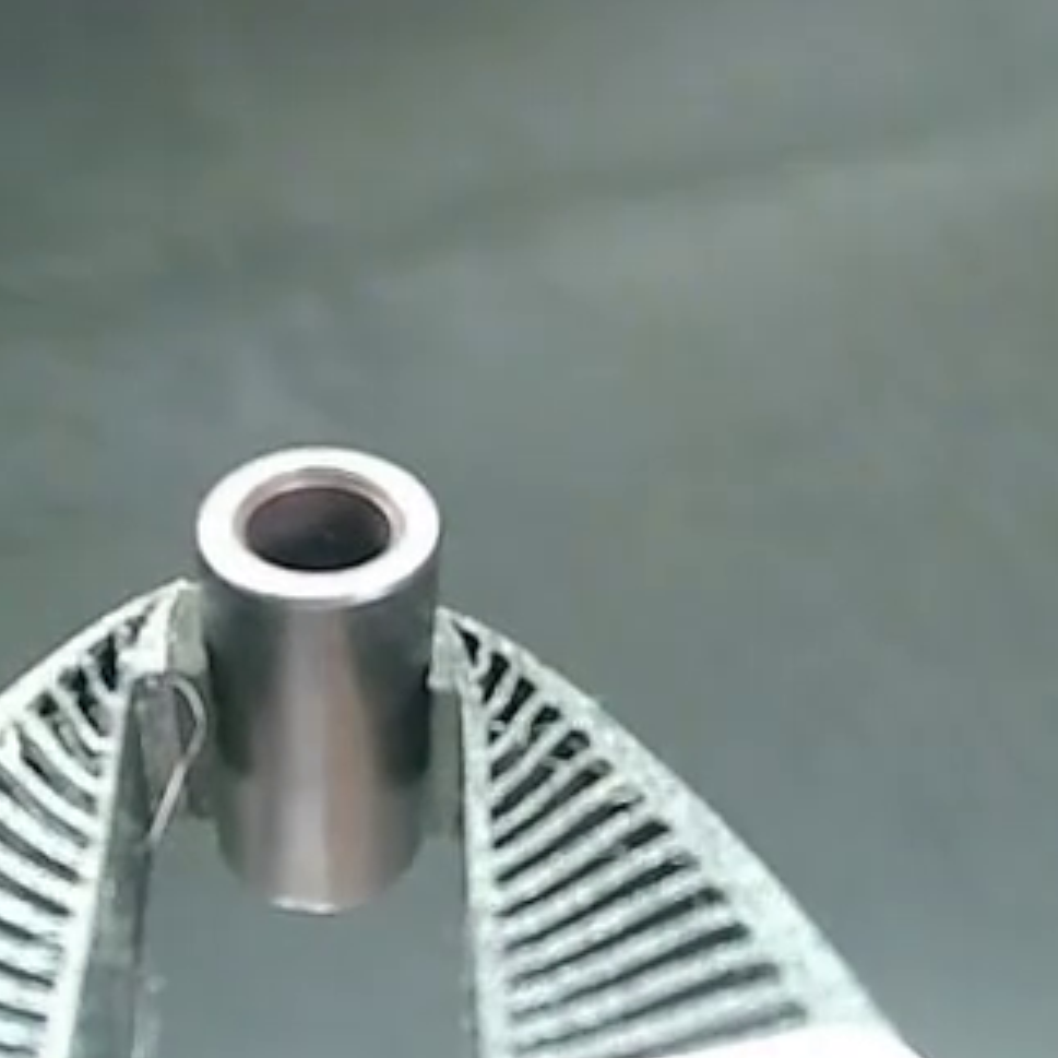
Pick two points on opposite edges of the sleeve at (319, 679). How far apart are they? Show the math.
Real size: about 1.8 cm
Edges: (211, 679), (430, 679)
Size in pixels = 430 - 211 = 219 px
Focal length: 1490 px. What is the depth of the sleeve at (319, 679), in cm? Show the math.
Distance from the camera = focal length * real size / size in pixels = 1490 * 1.8 / 219 = 12.2 cm
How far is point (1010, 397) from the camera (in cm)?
37.7
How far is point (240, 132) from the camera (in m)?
0.395
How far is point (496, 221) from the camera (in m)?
0.389
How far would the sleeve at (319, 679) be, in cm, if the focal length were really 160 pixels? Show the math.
Distance from the camera = focal length * real size / size in pixels = 160 * 1.8 / 219 = 1.3 cm
